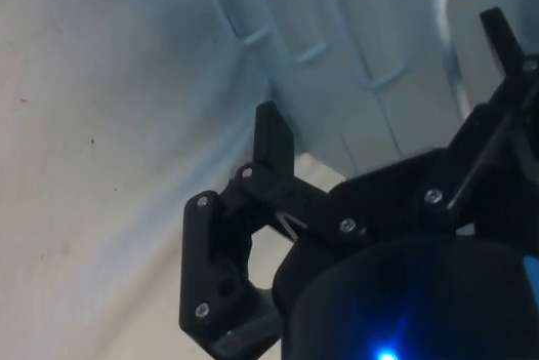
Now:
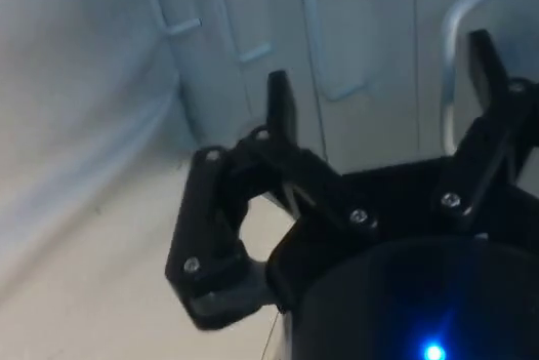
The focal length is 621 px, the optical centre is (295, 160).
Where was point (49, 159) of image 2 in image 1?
[161, 173]
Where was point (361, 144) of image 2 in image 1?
[420, 127]
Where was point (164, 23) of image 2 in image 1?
[235, 36]
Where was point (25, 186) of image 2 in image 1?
[144, 199]
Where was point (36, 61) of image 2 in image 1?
[136, 88]
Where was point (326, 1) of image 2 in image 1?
out of view
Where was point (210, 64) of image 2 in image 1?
[287, 66]
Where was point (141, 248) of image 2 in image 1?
[259, 244]
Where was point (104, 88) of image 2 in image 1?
[199, 103]
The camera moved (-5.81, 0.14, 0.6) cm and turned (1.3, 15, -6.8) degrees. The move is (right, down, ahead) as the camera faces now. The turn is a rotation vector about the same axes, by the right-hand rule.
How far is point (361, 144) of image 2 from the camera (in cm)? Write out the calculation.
Same point in image 1: (420, 127)
Lens distortion: small
Without the rotation = (420, 127) rotated by (-1.3, -15, 6.8) degrees = (258, 147)
Disparity in x = 258 - 361 = -103 px
Pixels from centre = 258 - 295 = -37 px
Depth = (focal length * move right - pixels from centre * move ahead) / disparity = (621 * (-5.81) - (-37) * 0.6) / (-103) = (-3608.01 - (-22.2)) / (-103) = -3585.81 / (-103) = 34.8 cm
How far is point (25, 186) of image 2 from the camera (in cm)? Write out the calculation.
Same point in image 1: (144, 199)
Lens distortion: small
Without the rotation = (144, 199) rotated by (-1.3, -15, 6.8) degrees = (-50, 188)
Disparity in x = -50 - 25 = -75 px
Pixels from centre = -50 - 295 = -345 px
Depth = (focal length * move right - pixels from centre * move ahead) / disparity = (621 * (-5.81) - (-345) * 0.6) / (-75) = (-3608.01 - (-207)) / (-75) = -3401.01 / (-75) = 45.3 cm
